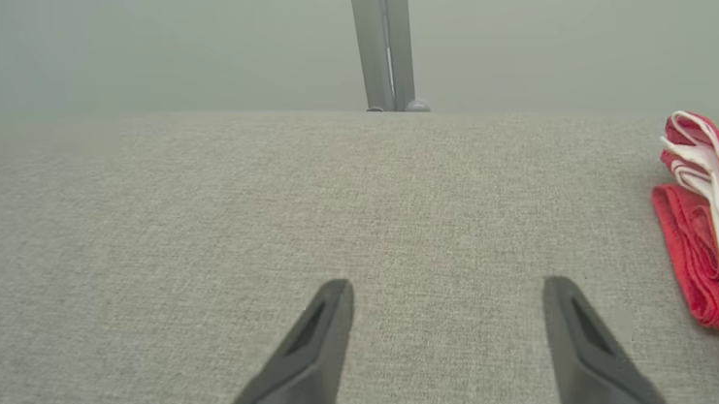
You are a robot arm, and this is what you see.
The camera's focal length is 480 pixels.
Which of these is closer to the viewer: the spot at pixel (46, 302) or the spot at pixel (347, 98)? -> The spot at pixel (46, 302)
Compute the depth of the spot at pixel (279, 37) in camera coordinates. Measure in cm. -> Approx. 66.2cm
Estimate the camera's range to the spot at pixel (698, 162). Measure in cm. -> Approx. 21.2cm
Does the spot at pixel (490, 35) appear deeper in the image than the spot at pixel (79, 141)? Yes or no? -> Yes
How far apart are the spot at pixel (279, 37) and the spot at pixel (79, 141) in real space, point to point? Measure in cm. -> Approx. 33.2cm
